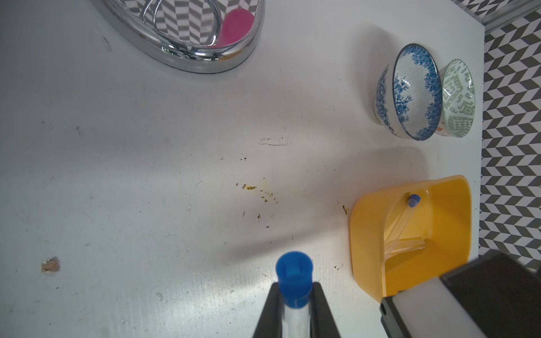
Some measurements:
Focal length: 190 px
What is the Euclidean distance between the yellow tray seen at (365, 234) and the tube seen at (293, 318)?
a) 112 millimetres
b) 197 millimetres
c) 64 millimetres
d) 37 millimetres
b) 197 millimetres
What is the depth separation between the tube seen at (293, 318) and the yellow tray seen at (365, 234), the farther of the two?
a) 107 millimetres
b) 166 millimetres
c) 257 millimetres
b) 166 millimetres
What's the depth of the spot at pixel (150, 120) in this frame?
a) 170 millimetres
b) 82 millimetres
a) 170 millimetres
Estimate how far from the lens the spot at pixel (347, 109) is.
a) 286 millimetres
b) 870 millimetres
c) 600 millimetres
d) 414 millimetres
a) 286 millimetres
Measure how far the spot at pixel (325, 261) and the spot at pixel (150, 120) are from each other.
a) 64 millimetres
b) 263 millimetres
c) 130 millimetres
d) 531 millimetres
b) 263 millimetres
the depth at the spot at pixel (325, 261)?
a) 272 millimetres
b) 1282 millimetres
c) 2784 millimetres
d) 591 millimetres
a) 272 millimetres
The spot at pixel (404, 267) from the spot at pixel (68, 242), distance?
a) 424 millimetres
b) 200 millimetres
a) 424 millimetres
